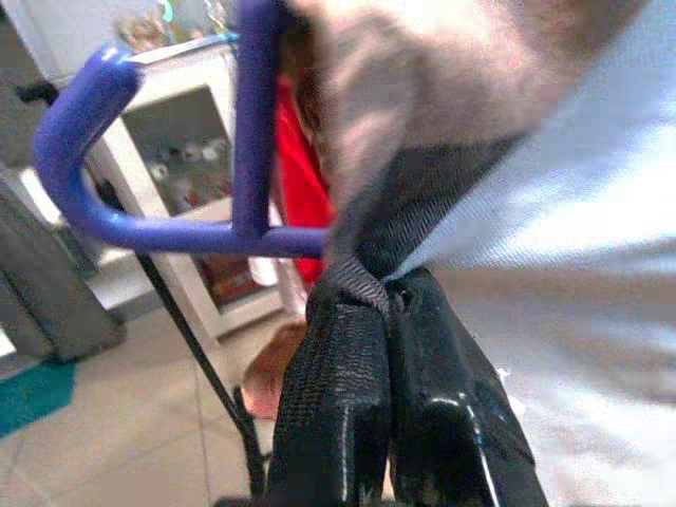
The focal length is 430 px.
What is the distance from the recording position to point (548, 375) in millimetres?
108

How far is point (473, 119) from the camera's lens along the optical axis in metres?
0.079

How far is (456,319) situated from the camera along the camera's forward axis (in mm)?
74

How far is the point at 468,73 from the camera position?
0.243 feet

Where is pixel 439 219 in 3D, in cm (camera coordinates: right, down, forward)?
(2.0, -0.7, 8.7)

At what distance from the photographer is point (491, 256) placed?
0.307 ft

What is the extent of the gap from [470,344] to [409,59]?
48 mm

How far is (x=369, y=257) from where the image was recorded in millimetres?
82

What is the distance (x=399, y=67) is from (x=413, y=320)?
4.3 cm

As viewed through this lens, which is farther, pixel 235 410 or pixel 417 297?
pixel 235 410

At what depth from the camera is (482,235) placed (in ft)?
0.303

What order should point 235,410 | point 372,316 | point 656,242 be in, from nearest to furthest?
1. point 372,316
2. point 656,242
3. point 235,410

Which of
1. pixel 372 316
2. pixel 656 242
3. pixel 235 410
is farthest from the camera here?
pixel 235 410

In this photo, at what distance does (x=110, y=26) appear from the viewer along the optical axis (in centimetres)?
111.9

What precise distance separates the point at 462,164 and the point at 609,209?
0.129 feet

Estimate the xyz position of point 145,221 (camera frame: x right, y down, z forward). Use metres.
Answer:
(-0.047, -0.008, 0.104)

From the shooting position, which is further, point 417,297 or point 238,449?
point 238,449

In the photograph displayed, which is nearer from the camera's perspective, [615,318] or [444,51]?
[444,51]

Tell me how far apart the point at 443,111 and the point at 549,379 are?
75mm

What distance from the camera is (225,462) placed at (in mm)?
971

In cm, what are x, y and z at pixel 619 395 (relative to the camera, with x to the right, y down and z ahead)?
(7.3, 3.7, 11.1)

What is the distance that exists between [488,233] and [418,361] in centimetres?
4.1
